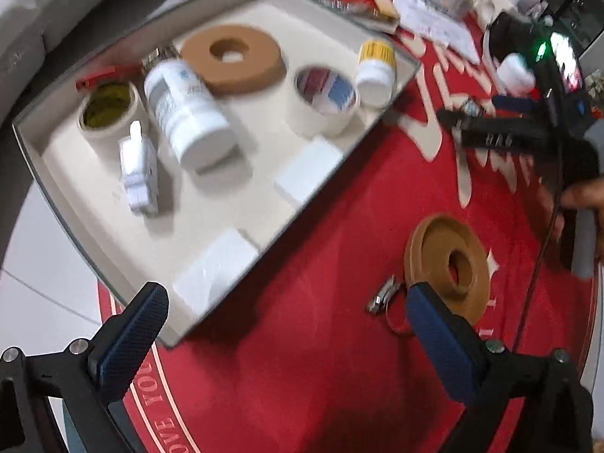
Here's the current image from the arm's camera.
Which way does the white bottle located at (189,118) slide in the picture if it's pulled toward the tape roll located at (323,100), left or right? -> right
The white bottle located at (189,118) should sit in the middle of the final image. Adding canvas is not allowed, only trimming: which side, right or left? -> right
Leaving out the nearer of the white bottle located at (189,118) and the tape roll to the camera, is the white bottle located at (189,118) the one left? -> no
